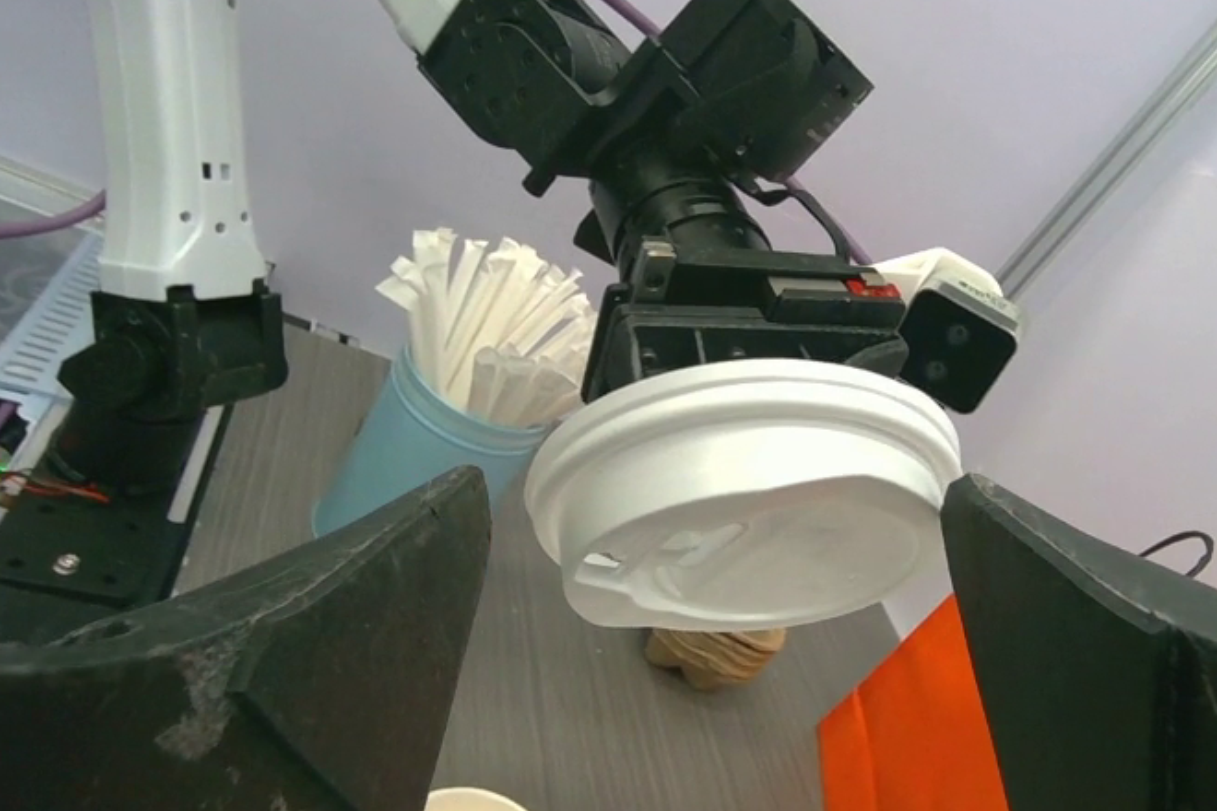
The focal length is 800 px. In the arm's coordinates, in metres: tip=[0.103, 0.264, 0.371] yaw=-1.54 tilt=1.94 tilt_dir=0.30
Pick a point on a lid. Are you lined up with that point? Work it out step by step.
Lid: pixel (736, 487)
Spot straight below the gripper: (713, 492)
Gap right in the picture ≈ 0.002 m
Gap up in the picture ≈ -0.005 m
Picture right, in the arm's axes = (cos(yaw), sin(yaw)) = (cos(-1.54), sin(-1.54)) = (0.031, -1.000)
Picture up, in the arm's axes = (-sin(yaw), cos(yaw)) = (1.000, 0.031)
Move = gap right · picture right + gap up · picture up = 0.002 · (0.031, -1.000) + (-0.005) · (1.000, 0.031) = (-0.005, -0.002) m
Target = tip + move = (0.103, 0.264) + (-0.005, -0.002) = (0.098, 0.262) m
Length of the move = √((-0.005)² + (-0.002)²) = 0.005 m
Lined up (within 0.02 m)? 0.005 < 0.02, so yes
